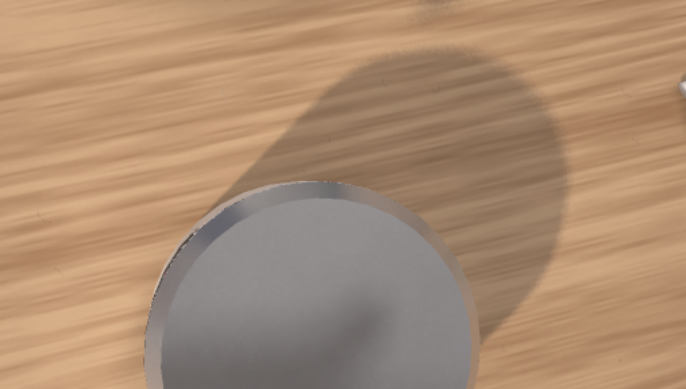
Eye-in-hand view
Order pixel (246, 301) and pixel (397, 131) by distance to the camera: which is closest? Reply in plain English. That's pixel (246, 301).
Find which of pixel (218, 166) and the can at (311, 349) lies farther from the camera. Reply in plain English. My answer is pixel (218, 166).
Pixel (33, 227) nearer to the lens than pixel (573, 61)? yep
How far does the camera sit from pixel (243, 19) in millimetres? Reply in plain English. Somewhere near 211 millimetres.
